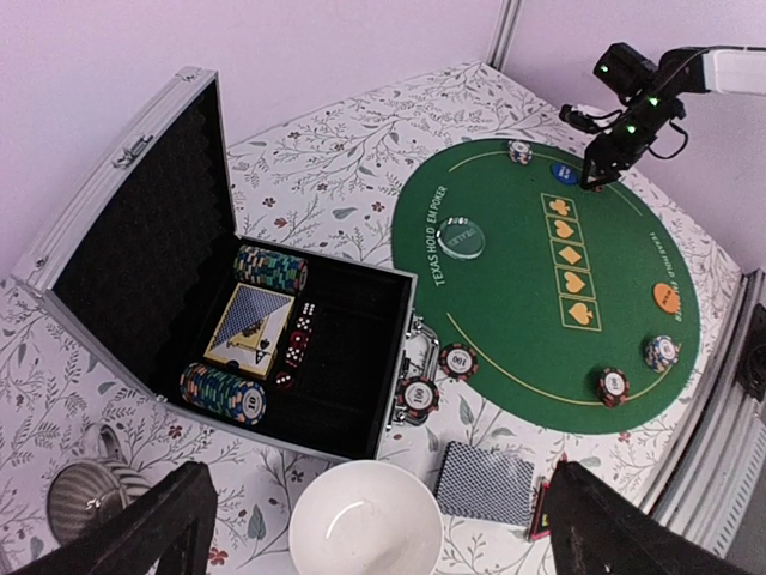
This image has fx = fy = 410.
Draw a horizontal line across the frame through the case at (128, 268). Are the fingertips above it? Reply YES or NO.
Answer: NO.
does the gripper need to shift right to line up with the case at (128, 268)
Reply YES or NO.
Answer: NO.
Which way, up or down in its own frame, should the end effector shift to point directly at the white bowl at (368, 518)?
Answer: Down.
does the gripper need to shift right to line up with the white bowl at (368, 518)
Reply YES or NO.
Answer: NO.
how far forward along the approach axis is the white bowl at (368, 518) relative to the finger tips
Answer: 135mm.
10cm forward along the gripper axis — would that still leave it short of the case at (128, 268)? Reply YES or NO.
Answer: YES.
